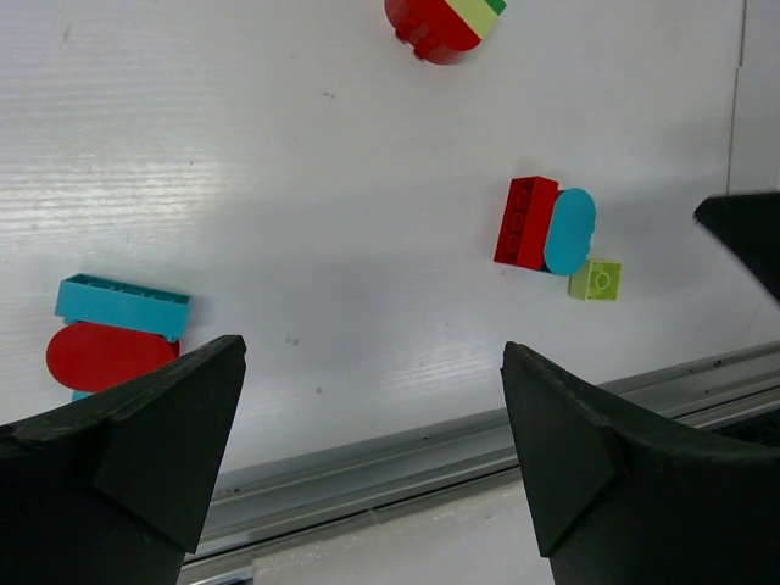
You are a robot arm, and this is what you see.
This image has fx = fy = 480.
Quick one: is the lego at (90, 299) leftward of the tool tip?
yes

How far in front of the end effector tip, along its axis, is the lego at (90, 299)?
approximately 7 cm

